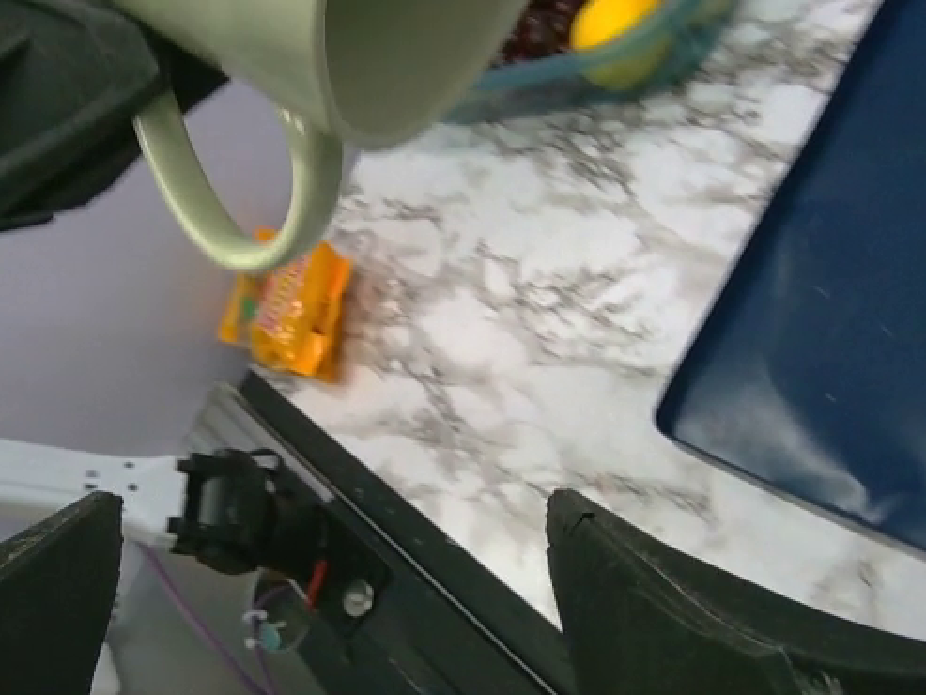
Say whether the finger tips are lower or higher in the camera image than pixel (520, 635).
The finger tips are higher in the camera image.
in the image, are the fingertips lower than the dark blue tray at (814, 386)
Yes.
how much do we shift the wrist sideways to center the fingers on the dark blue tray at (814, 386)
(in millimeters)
Roughly 257 millimeters right.
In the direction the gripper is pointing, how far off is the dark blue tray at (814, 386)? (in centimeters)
Estimated 18.7 centimeters.
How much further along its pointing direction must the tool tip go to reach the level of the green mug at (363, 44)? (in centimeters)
7.2 centimeters or so.
